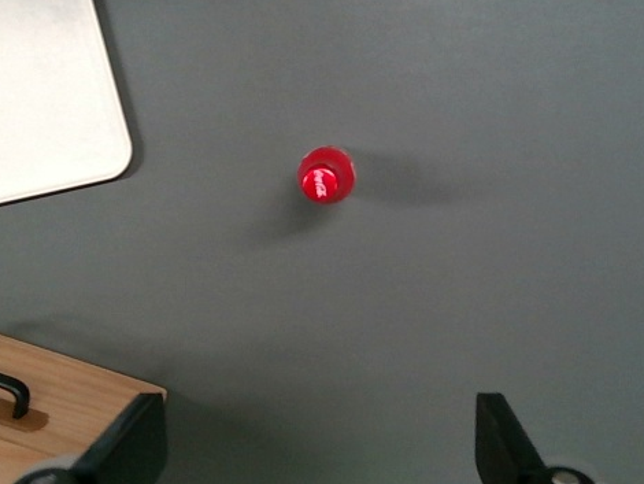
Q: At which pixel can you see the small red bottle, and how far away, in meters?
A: (326,176), 0.413 meters
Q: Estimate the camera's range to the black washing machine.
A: I can't answer that: there isn't a black washing machine in the photo.
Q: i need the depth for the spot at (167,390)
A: The depth is 0.656 meters.
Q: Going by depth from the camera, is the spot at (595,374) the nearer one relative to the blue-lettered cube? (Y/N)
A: No blue-lettered cube in view, so I can't say.
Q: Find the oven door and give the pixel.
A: This photo doesn't show any oven door.
